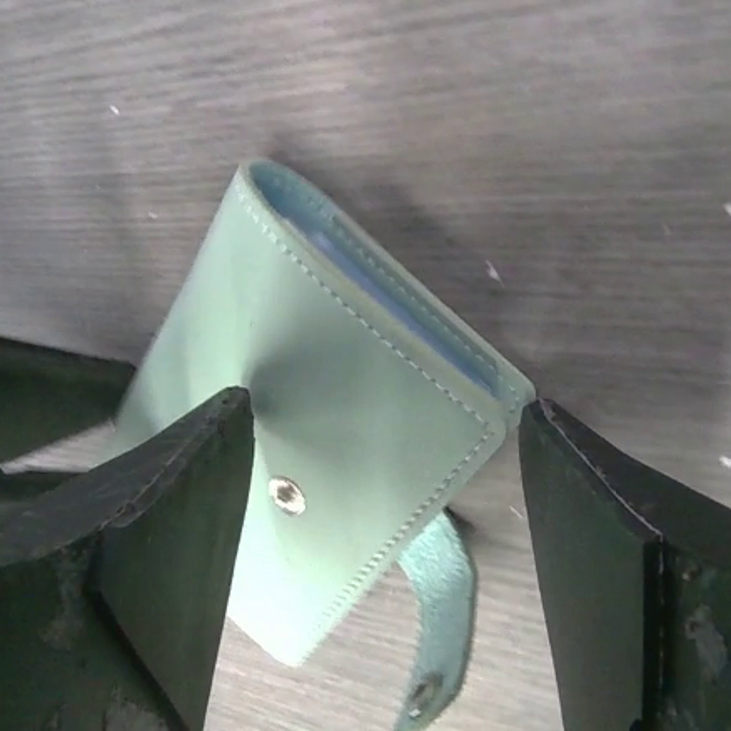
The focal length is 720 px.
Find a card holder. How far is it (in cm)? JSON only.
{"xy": [304, 321], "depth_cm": 13.8}
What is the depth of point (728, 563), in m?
0.06
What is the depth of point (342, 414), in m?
0.14
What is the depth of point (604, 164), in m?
0.13
